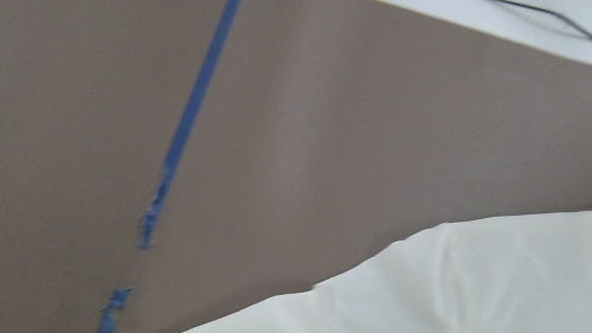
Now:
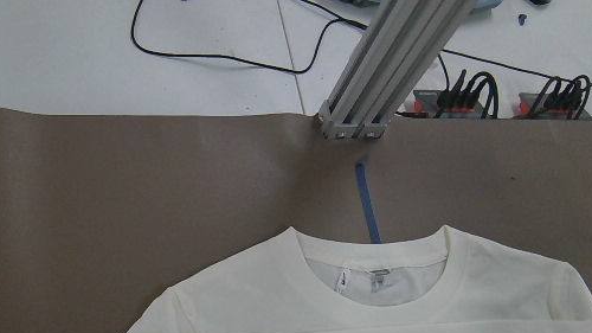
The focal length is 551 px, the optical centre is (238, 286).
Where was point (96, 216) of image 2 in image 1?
[381, 117]
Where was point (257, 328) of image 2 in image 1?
[535, 310]
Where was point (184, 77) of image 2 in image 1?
[497, 24]
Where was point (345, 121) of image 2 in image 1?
out of view
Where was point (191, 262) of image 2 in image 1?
[474, 204]
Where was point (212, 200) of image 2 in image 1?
[520, 145]
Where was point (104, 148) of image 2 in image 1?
[411, 50]
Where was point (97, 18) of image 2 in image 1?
out of view
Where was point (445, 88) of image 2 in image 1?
out of view
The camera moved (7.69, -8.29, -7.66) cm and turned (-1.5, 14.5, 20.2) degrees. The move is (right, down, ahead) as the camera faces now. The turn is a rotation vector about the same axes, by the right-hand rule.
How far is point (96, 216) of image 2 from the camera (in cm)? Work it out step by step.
In image 1: (381, 117)
Lens distortion: small
Corrected for the turn = (381, 117) rotated by (1.5, -14.5, -20.2) degrees = (174, 90)
Parallax in y = 90 - 216 = -126 px
Pixels from centre = 90 - 286 = -196 px
Depth = (focal length * move down - pixels from centre * move ahead) / parallax = (551 * (-8.29) - (-196) * (-7.66)) / (-126) = (-4567.79 - 1501.36) / (-126) = -6069.15 / (-126) = 48.2 cm
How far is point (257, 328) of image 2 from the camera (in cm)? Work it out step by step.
In image 1: (535, 310)
Lens distortion: small
Corrected for the turn = (535, 310) rotated by (1.5, -14.5, -20.2) degrees = (365, 223)
Parallax in x = 365 - 257 = 108 px
Pixels from centre = 365 - 238 = 127 px
Depth = (focal length * move right - pixels from centre * move ahead) / parallax = (551 * 7.69 - 127 * (-7.66)) / 108 = (4237.19 - (-972.82)) / 108 = 5210.01 / 108 = 48.2 cm
